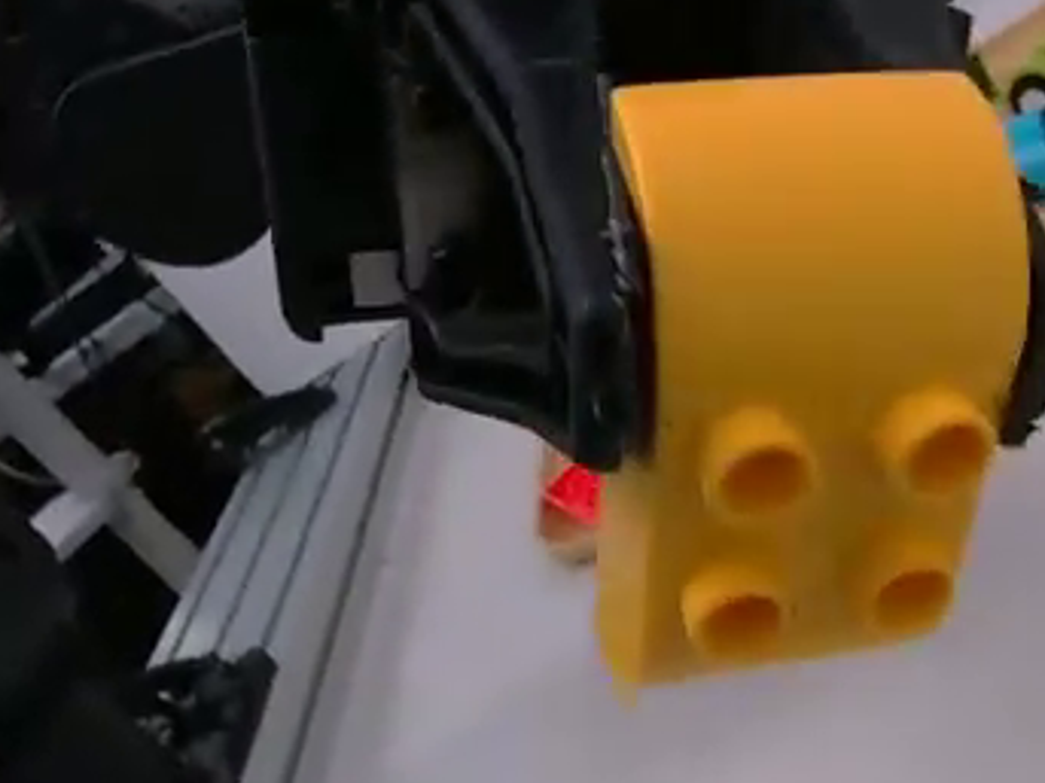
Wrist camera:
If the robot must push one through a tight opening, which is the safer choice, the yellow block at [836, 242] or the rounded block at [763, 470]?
the rounded block
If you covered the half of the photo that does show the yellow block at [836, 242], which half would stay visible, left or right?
left
